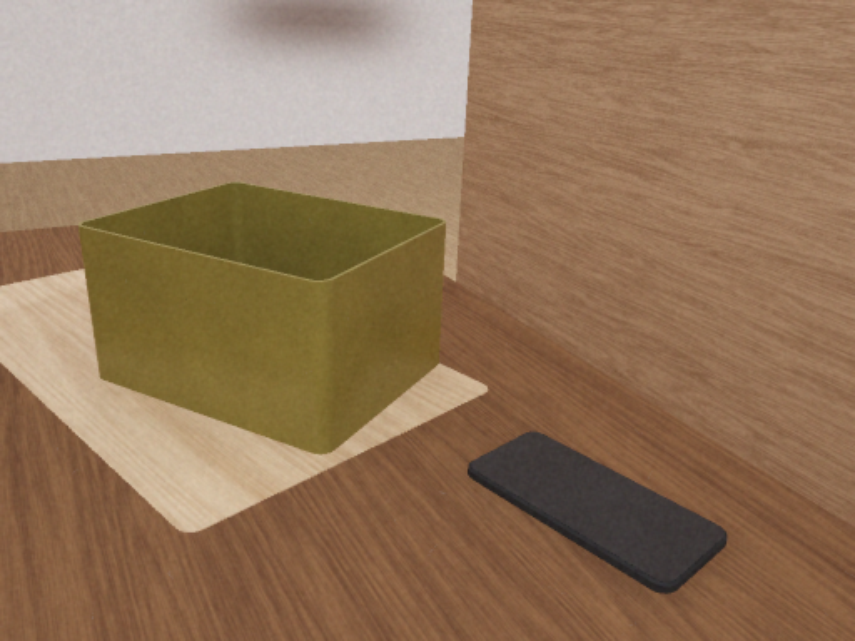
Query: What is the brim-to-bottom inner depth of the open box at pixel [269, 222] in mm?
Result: 126
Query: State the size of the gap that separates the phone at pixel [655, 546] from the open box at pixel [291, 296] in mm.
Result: 92
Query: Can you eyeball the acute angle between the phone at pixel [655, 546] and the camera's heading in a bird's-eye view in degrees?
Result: 44
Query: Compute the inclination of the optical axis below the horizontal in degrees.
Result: 23
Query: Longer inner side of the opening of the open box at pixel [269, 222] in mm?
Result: 225
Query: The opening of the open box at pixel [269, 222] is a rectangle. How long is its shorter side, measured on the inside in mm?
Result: 178
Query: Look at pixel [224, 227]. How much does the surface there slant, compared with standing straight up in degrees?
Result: 0
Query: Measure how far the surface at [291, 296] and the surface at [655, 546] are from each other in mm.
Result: 272
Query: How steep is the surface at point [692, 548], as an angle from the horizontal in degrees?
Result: 0
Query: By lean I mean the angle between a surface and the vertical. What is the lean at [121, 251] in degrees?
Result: 0
